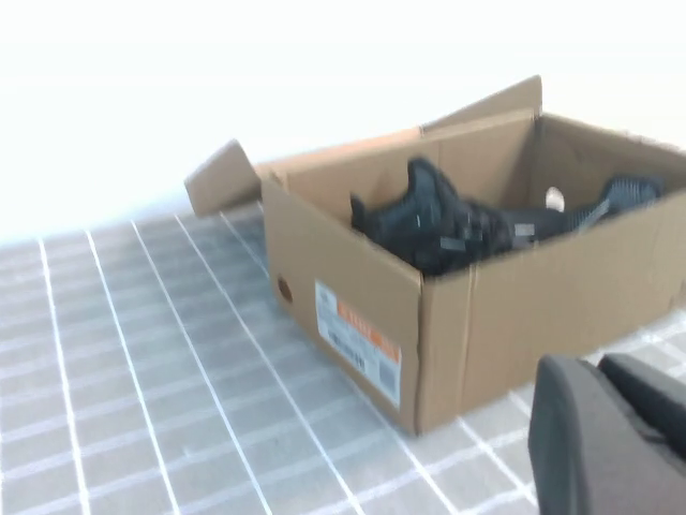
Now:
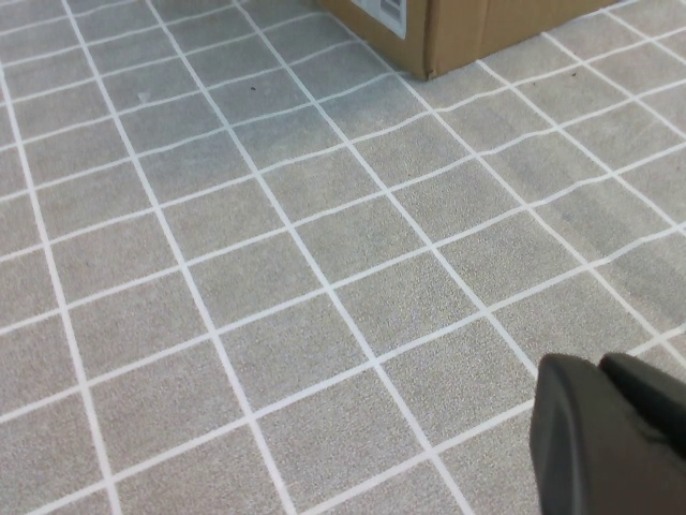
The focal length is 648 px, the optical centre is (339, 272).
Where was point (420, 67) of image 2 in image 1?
[411, 428]
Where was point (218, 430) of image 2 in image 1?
out of view
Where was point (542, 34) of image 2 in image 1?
[510, 393]
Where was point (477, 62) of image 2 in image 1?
[457, 418]
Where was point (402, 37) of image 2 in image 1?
[397, 406]
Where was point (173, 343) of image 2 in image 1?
out of view
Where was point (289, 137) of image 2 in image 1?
[305, 493]
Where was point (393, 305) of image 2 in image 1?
out of view
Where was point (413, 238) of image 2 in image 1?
out of view
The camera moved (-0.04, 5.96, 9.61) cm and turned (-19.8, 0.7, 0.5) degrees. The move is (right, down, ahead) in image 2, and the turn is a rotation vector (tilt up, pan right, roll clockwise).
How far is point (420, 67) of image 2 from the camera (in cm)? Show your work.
Same point in image 1: (411, 428)
Lens distortion: small
Corrected for the turn = (411, 428) rotated by (19.8, -0.7, -0.5) degrees = (402, 200)
Shift in y = 200 - 67 = 133 px
Pixels from centre = 200 - 272 = -72 px
Depth = (focal length * move down - pixels from centre * move ahead) / shift = (648 * 5.96 - (-72) * 9.61) / 133 = (3862.08 - (-691.92)) / 133 = 4554 / 133 = 34.2 cm
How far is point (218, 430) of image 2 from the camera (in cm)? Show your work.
Same point in image 1: out of view, so can't triangulate
Depth ~ 22.5 cm
